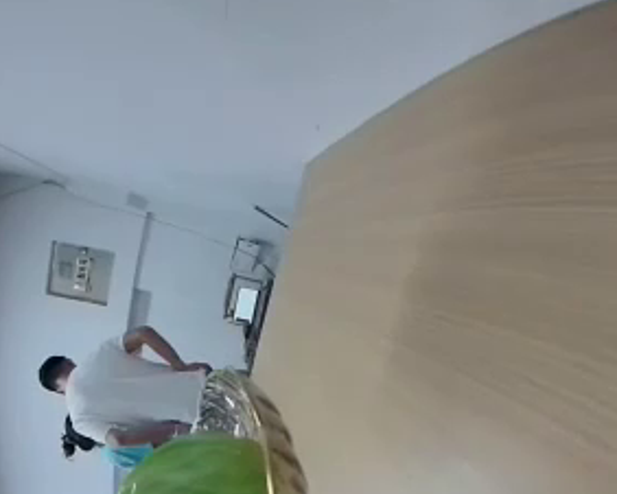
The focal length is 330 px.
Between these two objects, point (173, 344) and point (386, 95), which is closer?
point (386, 95)

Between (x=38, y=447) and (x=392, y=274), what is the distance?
11.878 feet

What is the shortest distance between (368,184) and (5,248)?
310.8cm

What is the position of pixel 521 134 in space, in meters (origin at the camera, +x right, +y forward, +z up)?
(0.201, 0.304, 0.121)

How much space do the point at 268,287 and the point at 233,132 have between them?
1.78 metres

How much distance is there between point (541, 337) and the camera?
0.21 meters

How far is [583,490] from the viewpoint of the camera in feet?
0.44

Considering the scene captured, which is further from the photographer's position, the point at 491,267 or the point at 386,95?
the point at 386,95

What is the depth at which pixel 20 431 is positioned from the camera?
84.00 inches

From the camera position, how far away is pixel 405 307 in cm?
38.4

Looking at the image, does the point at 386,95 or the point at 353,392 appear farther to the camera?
the point at 386,95

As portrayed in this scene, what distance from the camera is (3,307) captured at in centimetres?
223.1

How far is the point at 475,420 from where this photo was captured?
0.769 ft

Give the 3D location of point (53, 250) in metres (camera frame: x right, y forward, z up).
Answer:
(-2.090, 2.418, 0.115)

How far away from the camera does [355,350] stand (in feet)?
1.49

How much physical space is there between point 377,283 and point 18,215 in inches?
122.73

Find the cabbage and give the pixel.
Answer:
[178, 492]

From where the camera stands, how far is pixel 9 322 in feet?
7.34
